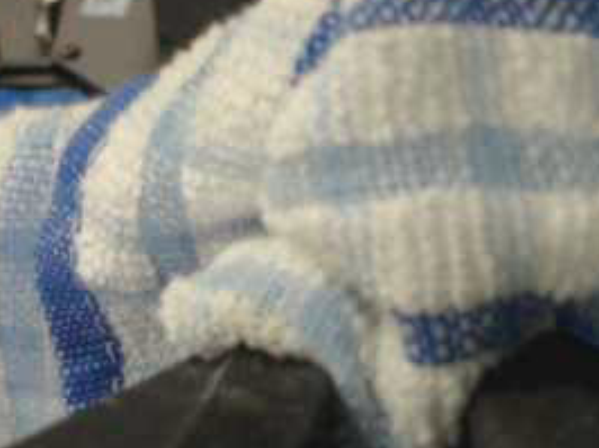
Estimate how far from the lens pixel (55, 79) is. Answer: In camera coordinates, pixel (55, 79) has a depth of 23.2in.
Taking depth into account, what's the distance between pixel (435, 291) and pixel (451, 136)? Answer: The segment joining pixel (435, 291) and pixel (451, 136) has a length of 0.5in.
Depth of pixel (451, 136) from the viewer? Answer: The camera sees pixel (451, 136) at a depth of 4.6in.
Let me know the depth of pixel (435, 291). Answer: The range from the camera to pixel (435, 291) is 4.5in.
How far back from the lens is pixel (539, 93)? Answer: By my estimate, pixel (539, 93) is 4.7in from the camera.
